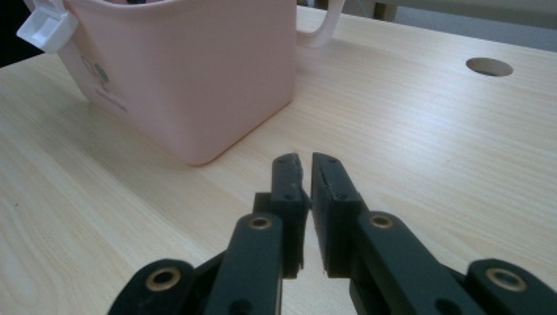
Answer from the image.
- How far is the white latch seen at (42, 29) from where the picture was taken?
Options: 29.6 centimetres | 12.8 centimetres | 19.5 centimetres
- 19.5 centimetres
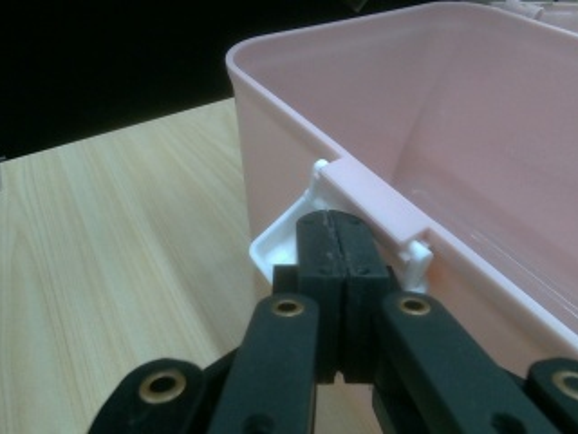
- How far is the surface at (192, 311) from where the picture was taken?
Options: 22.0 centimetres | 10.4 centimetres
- 22.0 centimetres
